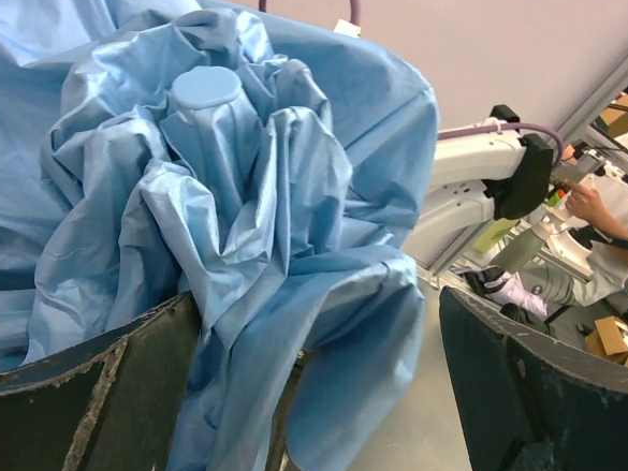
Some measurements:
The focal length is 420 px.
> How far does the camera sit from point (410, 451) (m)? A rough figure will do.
0.56m
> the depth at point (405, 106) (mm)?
209mm
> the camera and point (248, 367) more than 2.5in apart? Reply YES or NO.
YES
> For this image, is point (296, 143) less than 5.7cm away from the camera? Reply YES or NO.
NO
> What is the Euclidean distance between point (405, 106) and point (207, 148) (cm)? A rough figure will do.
11cm
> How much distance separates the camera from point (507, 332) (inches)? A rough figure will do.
4in
